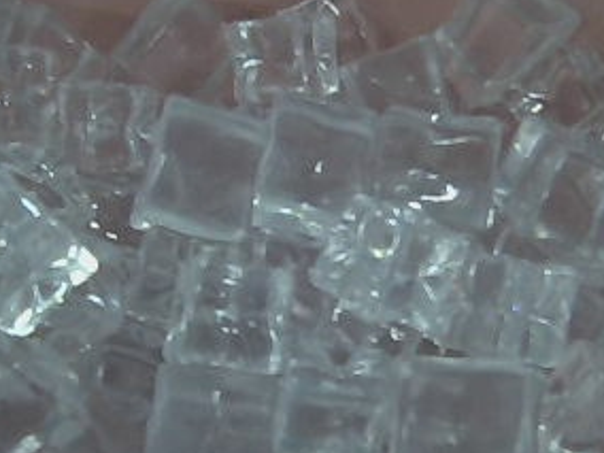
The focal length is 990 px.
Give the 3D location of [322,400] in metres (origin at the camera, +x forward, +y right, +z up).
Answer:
(0.167, 0.003, -0.030)

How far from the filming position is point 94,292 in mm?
170

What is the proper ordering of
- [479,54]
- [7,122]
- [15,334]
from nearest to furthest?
[15,334]
[7,122]
[479,54]

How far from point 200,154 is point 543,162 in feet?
0.225

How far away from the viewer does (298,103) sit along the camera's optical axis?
0.658ft

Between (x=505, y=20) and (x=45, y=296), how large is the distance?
11.4 cm

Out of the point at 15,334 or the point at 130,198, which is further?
the point at 130,198

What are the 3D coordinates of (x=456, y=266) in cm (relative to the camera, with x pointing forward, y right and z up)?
(18.2, 2.8, -0.7)

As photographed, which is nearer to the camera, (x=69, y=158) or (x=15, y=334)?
(x=15, y=334)

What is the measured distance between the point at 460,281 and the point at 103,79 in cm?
8.6

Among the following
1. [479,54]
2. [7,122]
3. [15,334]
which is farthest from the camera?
[479,54]

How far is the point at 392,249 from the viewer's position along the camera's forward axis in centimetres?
18.4

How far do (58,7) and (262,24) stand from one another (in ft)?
0.142

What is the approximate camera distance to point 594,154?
0.665ft

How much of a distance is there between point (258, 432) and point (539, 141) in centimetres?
8.5

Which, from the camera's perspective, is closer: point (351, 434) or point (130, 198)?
point (351, 434)

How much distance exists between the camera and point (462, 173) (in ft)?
0.650

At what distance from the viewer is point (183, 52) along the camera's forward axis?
0.219 meters

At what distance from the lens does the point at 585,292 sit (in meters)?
0.182

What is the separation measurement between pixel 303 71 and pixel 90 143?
0.048 meters

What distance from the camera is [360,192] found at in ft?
0.632

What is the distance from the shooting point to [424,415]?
0.547ft

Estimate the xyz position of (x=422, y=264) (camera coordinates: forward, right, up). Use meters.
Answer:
(0.182, 0.022, -0.007)
